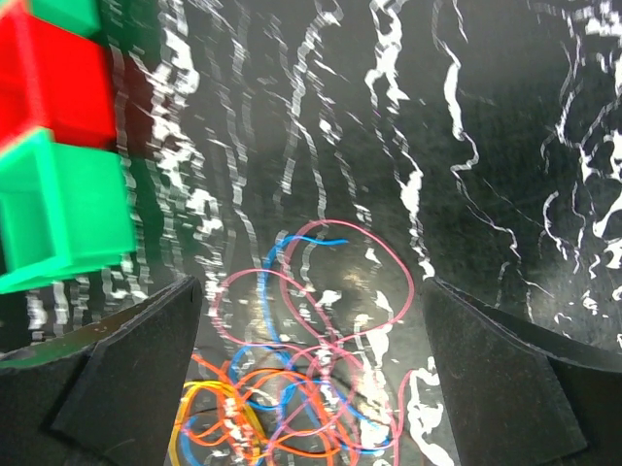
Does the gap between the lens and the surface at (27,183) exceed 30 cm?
yes
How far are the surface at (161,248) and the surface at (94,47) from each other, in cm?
Straight line: 22.4 cm.
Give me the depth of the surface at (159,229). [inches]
14.6 in from the camera.
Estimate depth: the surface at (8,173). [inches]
Maybe 14.5 in.
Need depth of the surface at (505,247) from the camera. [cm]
That's 23.9 cm.
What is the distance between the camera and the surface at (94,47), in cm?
About 39.1 cm.
